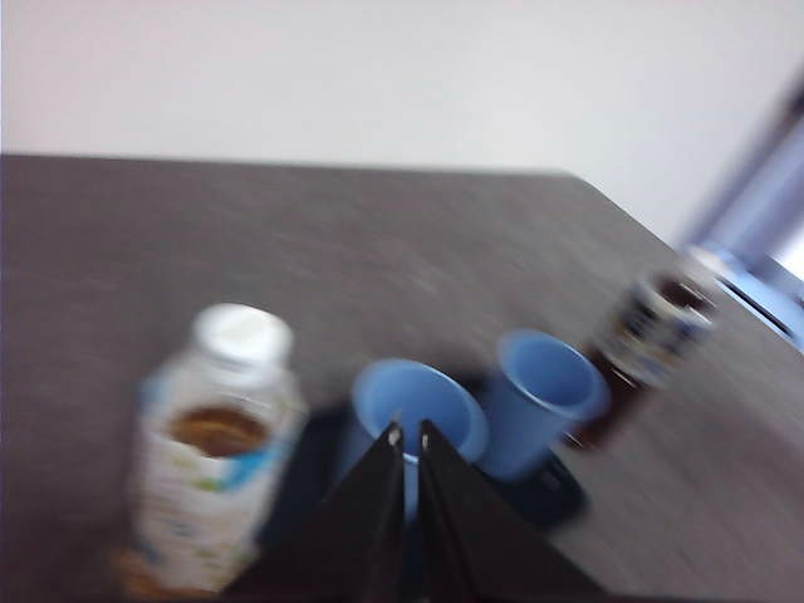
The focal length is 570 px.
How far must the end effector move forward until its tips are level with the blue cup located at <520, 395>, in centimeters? around 26.1 cm
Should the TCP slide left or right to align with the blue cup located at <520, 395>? right
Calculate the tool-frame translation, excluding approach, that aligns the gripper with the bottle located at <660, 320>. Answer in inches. right: 7.6 in and down: 3.9 in
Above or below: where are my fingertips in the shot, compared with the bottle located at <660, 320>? below
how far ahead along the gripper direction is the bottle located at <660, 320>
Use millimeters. around 309 mm
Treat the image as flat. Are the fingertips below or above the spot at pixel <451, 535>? above
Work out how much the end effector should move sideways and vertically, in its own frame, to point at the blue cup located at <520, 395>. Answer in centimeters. right: 7.9 cm and down: 13.8 cm
